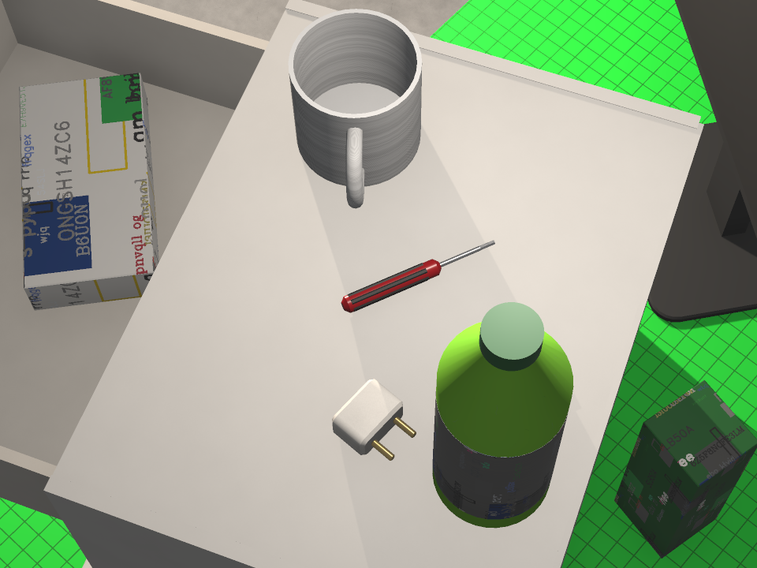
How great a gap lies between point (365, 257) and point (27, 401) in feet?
0.884

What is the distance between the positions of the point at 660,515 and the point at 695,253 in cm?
31.5

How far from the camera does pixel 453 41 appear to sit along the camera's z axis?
1645 mm

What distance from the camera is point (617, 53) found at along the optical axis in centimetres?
163.4

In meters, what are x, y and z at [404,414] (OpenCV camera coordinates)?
(0.015, 0.077, 0.877)

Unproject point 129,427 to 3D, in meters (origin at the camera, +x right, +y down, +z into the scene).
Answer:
(-0.147, 0.085, 0.876)

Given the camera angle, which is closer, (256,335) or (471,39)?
(256,335)

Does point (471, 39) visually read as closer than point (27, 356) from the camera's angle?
No

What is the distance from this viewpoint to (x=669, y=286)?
1487 mm

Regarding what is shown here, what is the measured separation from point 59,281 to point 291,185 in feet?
0.621

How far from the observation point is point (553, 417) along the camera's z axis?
731 mm

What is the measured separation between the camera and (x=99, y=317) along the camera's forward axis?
3.443ft

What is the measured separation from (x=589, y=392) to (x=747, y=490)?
576 mm

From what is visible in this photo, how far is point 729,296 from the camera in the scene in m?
1.481

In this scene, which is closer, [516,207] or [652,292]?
[516,207]

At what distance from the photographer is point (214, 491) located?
857 mm

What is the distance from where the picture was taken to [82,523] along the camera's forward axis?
894 mm
